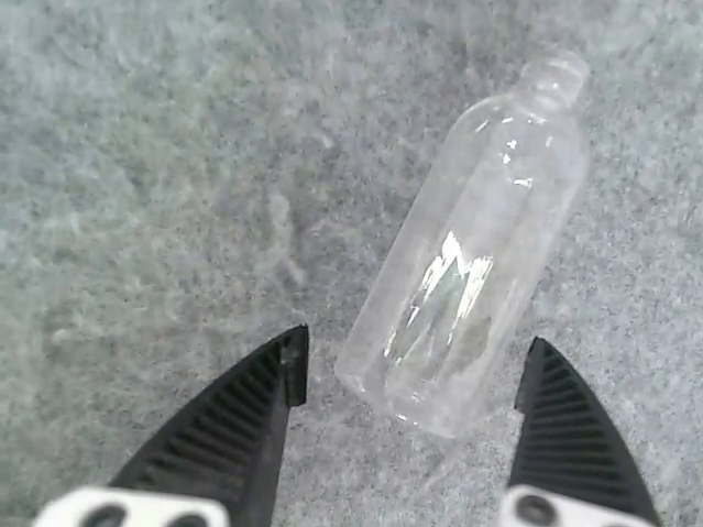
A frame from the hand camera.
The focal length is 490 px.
> how far away is the uncapped bottle at (473, 264) from the point at (634, 118)
(Unit: cm) No need to be exact. Spell it out.
Eight centimetres.
> Quick one: depth of the uncapped bottle at (473, 264)? (Unit: cm) No need to be exact. Spell it out.
Seventeen centimetres.
> How far does the camera sit from the point at (282, 62)? (Unit: cm) No need to be exact. Spell it out.
Fifteen centimetres.
> distance from camera to the point at (294, 117)? (Unit: cm) No need to be exact. Spell it out.
Fifteen centimetres.
